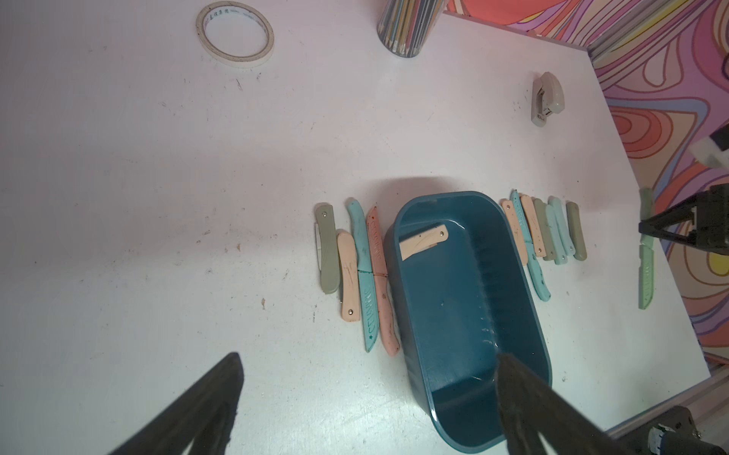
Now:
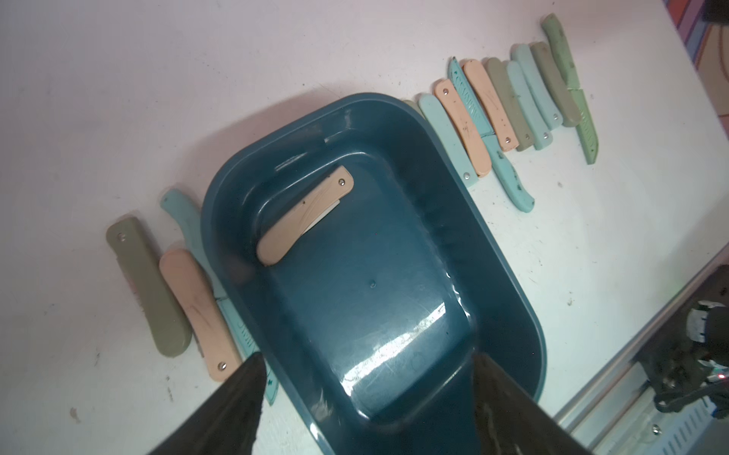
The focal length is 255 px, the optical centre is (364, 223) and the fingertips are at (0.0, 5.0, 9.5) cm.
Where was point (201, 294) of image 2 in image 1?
[353, 263]
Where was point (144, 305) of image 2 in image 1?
[321, 256]
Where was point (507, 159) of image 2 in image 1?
[537, 261]
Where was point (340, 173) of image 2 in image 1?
[442, 228]
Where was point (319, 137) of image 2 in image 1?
[433, 204]
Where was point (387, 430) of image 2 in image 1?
[439, 406]
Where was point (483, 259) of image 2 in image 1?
[521, 314]
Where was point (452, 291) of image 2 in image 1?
[490, 330]
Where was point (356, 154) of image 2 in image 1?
[451, 221]
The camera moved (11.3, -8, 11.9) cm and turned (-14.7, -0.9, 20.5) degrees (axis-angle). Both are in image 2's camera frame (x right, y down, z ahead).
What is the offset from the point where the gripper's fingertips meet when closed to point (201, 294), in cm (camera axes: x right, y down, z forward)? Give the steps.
Same point in image 1: (353, 263)
Lens distortion: small
Corrected for the turn = (353, 263) rotated by (14.7, 0.9, -20.5) degrees = (360, 199)
Shift in x = 360 - 201 = 159 px
Pixels from centre = 360 - 364 = -4 px
Depth = (focal length * move right - pixels from centre * move ahead) / shift = (255 * 11.3 - (-4) * 11.9) / 159 = (2881.5 - (-47.6)) / 159 = 2929.1 / 159 = 18.4 cm
Right of the camera: about -11.8 cm
Down from the camera: about 4.8 cm
Offset = (right, down, depth) - fingertips = (-11.8, 4.8, 18.4) - (0.0, 5.0, 9.5) = (-11.8, -0.2, 8.9) cm
If I closed now, would that point be between the fingertips? no
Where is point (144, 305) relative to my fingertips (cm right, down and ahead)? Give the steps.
Same point in image 1: (321, 256)
Lens distortion: small
Corrected for the turn = (321, 256) rotated by (14.7, 0.9, -20.5) degrees = (328, 204)
Shift in x = 328 - 144 = 184 px
Pixels from centre = 328 - 364 = -36 px
Depth = (focal length * move right - pixels from centre * move ahead) / shift = (255 * 11.3 - (-36) * 11.9) / 184 = (2881.5 - (-428.4)) / 184 = 3309.9 / 184 = 18.0 cm
Right of the camera: about -15.6 cm
Down from the camera: about 5.5 cm
Offset = (right, down, depth) - fingertips = (-15.6, 5.5, 18.0) - (0.0, 5.0, 9.5) = (-15.6, 0.5, 8.5) cm
If I closed now, would that point be between the fingertips? no
